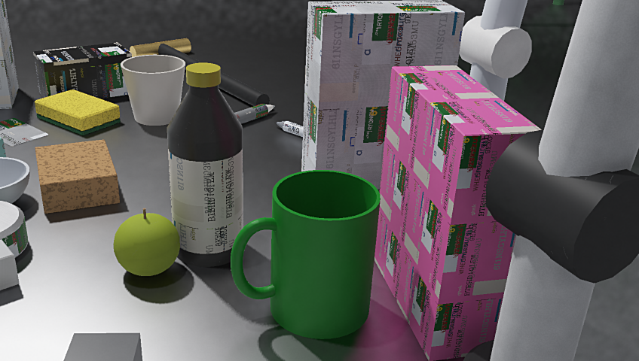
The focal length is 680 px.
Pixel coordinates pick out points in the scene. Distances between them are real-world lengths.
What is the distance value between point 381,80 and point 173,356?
37.5 centimetres

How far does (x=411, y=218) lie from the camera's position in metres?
0.565

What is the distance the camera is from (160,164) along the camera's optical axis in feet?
2.772

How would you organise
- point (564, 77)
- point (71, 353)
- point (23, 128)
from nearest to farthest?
point (564, 77), point (71, 353), point (23, 128)

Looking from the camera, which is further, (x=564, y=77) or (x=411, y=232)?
(x=411, y=232)

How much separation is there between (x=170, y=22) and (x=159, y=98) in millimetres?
604

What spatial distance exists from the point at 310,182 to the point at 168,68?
1.568ft

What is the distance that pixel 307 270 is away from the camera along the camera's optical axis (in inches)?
21.07

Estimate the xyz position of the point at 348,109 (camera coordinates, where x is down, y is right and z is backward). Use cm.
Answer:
(-7.9, 3.2, -75.1)

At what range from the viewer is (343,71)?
0.730 m

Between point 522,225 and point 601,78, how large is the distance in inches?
3.93

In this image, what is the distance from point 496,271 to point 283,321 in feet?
0.594

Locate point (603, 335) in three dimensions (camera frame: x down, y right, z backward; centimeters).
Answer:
(13.4, 24.7, -58.6)

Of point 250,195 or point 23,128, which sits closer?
point 250,195

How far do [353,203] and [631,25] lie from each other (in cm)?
29.2

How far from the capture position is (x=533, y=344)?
0.442 metres

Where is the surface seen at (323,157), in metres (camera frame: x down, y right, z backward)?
(-0.026, 0.005, -0.770)

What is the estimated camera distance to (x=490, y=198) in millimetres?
435

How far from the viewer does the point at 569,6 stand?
1839 millimetres

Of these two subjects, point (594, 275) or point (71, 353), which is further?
point (71, 353)

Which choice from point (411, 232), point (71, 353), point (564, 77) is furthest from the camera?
point (411, 232)

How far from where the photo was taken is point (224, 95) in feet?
3.545

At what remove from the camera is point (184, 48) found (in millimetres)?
1259
